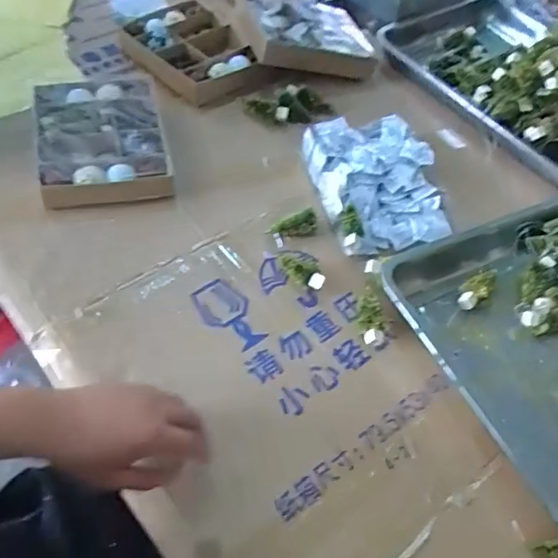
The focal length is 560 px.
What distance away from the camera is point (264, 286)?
27.00 inches

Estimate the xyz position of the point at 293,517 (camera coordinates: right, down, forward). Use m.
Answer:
(0.014, 0.227, 0.530)

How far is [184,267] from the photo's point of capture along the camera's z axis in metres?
0.687

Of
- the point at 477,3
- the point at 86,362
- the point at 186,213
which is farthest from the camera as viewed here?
the point at 477,3

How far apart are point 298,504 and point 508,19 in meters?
1.008

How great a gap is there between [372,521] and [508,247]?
0.403 m

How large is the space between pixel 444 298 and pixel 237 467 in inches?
13.26

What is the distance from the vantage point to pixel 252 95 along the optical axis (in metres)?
0.894

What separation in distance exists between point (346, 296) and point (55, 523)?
395 mm

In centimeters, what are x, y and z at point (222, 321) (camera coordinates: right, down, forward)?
(-6.7, 5.0, 65.5)

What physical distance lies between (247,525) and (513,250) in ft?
1.614

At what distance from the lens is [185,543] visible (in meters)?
0.508

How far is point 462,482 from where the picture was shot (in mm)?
566

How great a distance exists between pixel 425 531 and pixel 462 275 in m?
0.321

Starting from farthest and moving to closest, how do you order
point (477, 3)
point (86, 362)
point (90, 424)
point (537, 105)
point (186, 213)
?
point (477, 3) → point (537, 105) → point (186, 213) → point (86, 362) → point (90, 424)

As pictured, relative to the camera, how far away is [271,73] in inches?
34.79

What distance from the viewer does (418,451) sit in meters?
0.581

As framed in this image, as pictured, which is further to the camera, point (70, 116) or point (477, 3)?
point (477, 3)

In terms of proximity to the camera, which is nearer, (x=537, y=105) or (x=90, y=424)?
(x=90, y=424)

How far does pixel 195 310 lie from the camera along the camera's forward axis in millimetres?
658

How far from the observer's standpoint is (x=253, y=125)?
85.5 cm

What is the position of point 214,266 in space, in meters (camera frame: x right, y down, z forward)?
(-0.079, -0.015, 0.690)

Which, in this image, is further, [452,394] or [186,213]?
[186,213]
